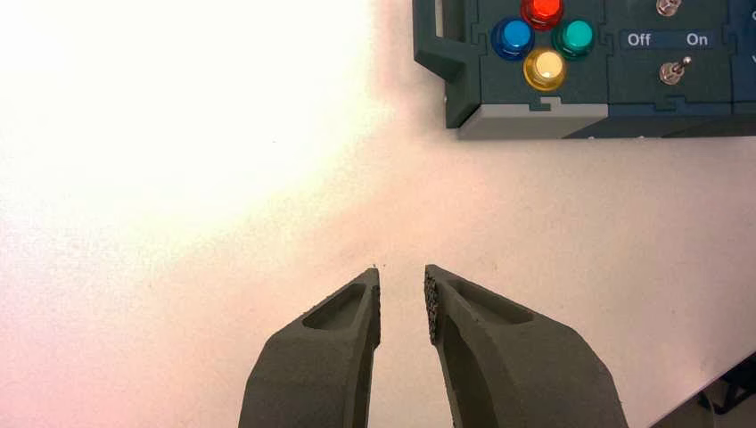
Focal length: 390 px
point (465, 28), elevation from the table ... 84 mm
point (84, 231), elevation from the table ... 0 mm
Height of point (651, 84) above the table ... 87 mm
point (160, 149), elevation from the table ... 0 mm
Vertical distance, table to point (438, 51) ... 88 mm
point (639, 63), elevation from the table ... 87 mm
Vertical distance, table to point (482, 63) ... 86 mm
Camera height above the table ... 376 mm
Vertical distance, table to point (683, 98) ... 87 mm
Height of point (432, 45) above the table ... 87 mm
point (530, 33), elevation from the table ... 94 mm
